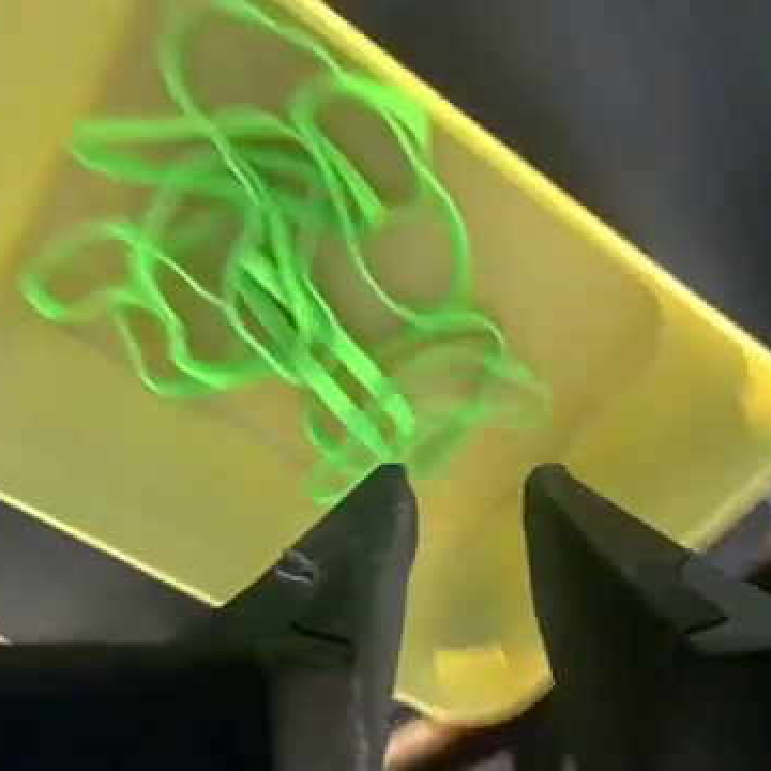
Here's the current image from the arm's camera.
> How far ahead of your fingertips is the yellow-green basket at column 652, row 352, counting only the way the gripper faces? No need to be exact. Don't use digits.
Ten centimetres.
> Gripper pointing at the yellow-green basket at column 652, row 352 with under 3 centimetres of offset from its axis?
No.
